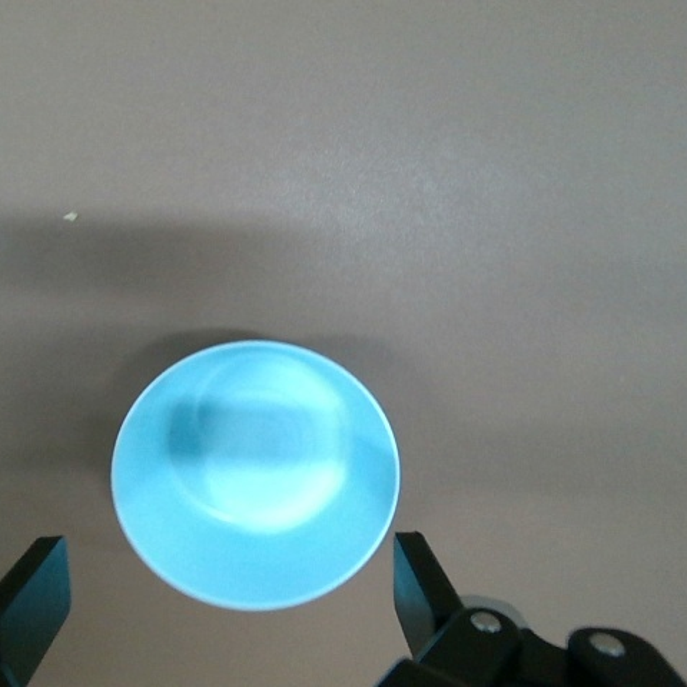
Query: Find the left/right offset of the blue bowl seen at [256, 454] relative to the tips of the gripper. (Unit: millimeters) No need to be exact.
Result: 6 mm right
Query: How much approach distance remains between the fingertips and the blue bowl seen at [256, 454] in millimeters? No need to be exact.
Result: 111 mm
